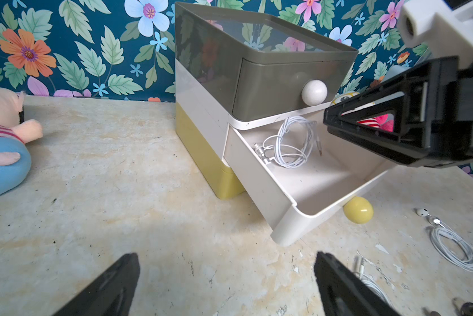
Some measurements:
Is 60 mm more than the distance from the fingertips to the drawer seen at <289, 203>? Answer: No.
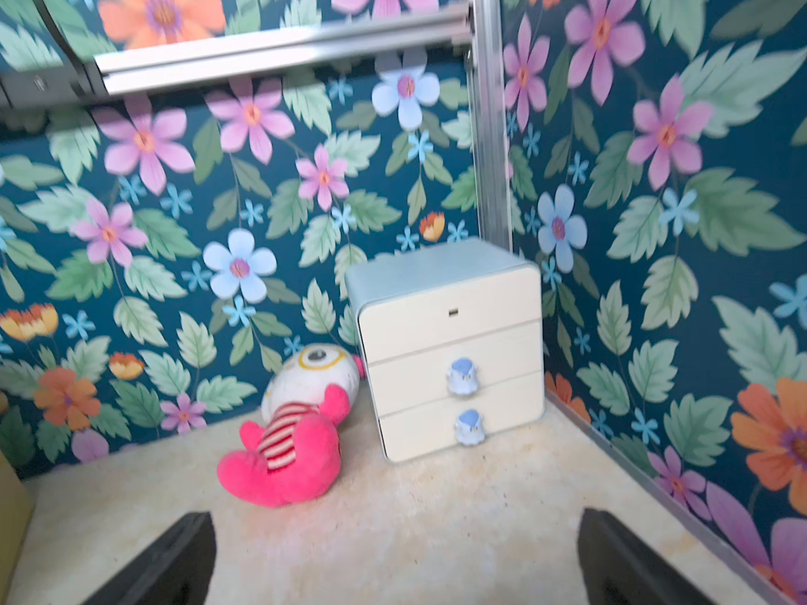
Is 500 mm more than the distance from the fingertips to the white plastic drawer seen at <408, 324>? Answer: Yes.
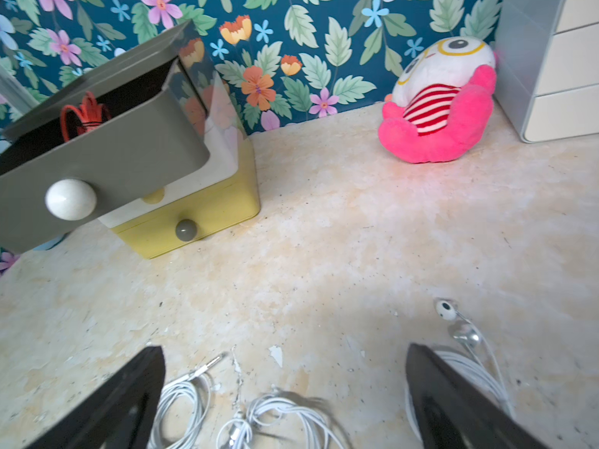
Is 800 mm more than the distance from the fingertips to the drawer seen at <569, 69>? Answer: Yes.
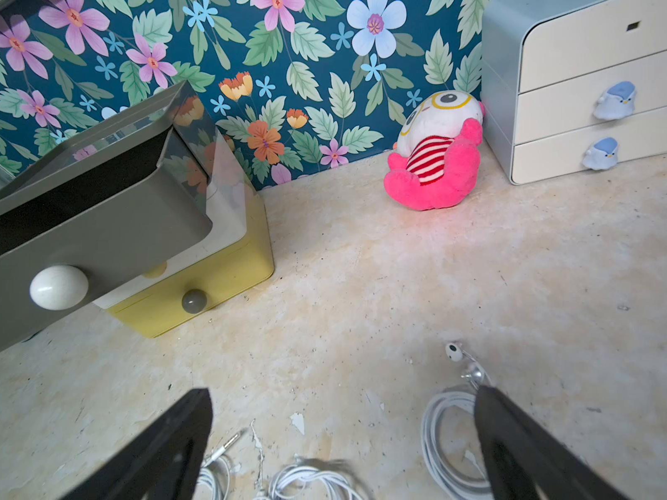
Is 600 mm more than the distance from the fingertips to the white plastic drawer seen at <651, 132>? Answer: Yes.
